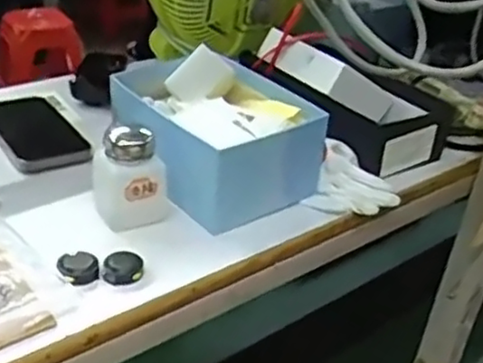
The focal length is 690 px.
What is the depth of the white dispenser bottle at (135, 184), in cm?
56.9
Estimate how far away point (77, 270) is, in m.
0.51
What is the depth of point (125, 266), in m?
0.52
